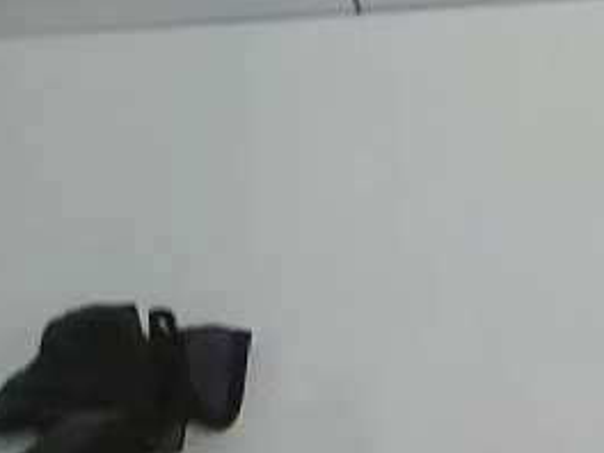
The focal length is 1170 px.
pixel 211,225 camera depth (millimetres):
631
depth at pixel 419,165 (millimetres):
631
pixel 593,3 depth estimate (millimetres):
709
pixel 97,380 depth from viewpoint (millimetres):
512
depth of pixel 435,419 (millimetres):
506
sensor-to-pixel 136,225 distance (millimetres):
643
spatial distance pixel 211,225 to pixel 97,380 (millimetres):
141
